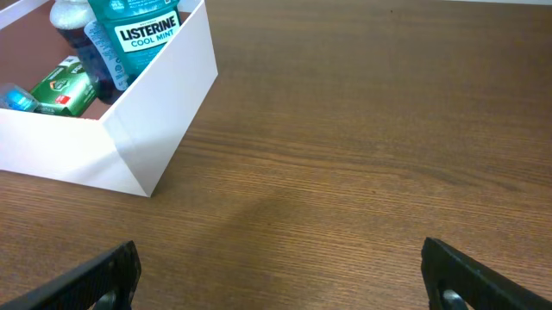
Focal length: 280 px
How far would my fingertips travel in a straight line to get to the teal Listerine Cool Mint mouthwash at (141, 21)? approx. 24.9 cm
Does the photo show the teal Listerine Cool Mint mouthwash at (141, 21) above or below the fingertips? above
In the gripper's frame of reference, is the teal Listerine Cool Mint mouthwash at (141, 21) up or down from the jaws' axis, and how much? up 7.6 cm
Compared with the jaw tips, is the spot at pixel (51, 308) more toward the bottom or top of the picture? bottom
